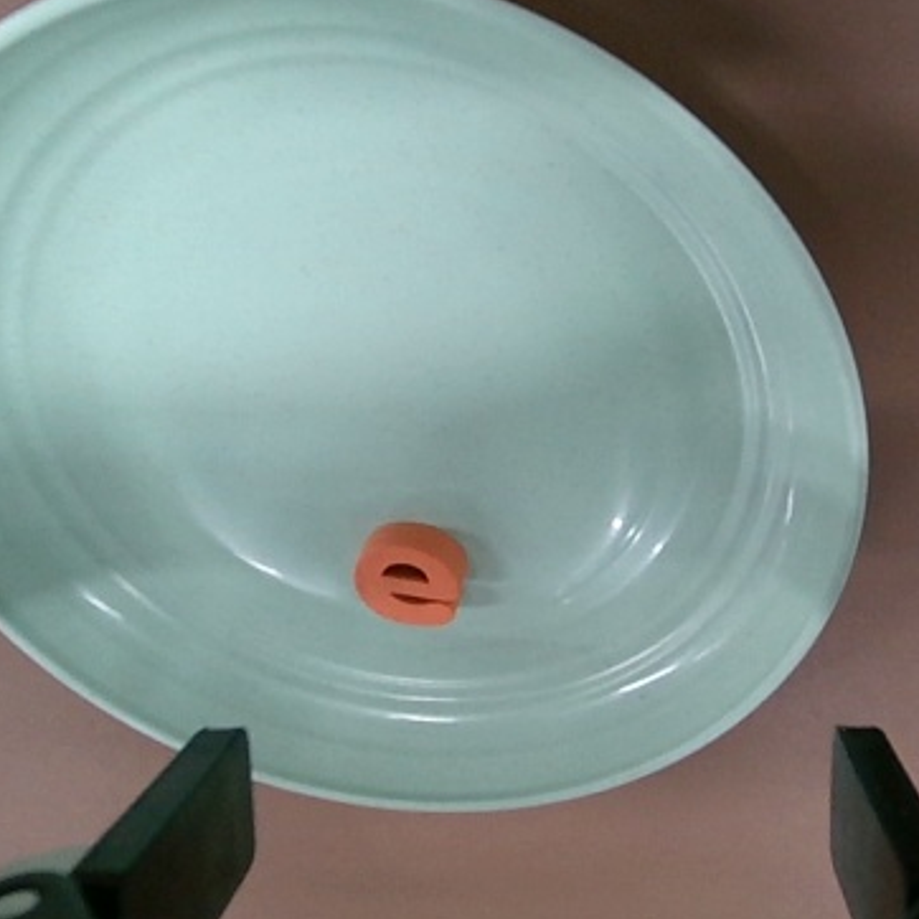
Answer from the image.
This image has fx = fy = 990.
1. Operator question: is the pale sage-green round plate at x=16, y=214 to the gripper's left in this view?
Yes
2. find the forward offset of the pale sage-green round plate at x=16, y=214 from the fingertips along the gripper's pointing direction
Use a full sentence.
Measured along the approach axis, the fingertips are short of the pale sage-green round plate at x=16, y=214 by 1.2 inches.
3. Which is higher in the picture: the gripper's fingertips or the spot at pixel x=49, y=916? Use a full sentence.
In the picture, the gripper's fingertips appear higher than the spot at pixel x=49, y=916.
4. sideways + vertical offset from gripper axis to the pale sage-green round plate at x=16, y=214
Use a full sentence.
The alignment correction needed for the pale sage-green round plate at x=16, y=214 in the gripper frame is 4.0 inches to the left and 3.6 inches up.
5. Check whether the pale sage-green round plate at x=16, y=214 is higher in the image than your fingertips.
Yes.
